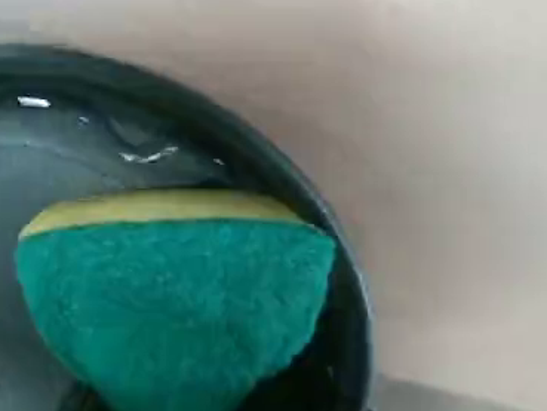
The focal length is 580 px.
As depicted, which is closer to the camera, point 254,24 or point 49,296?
point 49,296

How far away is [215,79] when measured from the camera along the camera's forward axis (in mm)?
142

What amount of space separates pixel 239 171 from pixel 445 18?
0.203 ft

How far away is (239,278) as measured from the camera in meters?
0.117

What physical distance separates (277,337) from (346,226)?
4.9 centimetres

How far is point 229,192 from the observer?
0.138 metres

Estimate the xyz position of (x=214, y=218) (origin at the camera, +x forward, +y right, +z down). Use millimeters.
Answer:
(117, -12, 3)

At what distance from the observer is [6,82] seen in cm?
12.4

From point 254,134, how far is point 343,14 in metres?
0.041

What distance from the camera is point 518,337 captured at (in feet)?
0.582

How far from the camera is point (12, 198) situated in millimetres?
146

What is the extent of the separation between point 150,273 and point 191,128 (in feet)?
0.116

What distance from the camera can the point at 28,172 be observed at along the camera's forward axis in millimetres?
144

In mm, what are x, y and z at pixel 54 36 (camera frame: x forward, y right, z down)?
(135, -53, -41)

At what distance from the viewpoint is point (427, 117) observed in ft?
0.494

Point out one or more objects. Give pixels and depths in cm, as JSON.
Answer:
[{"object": "sponge", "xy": [175, 312], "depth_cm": 11.6}]

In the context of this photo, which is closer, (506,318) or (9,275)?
(9,275)
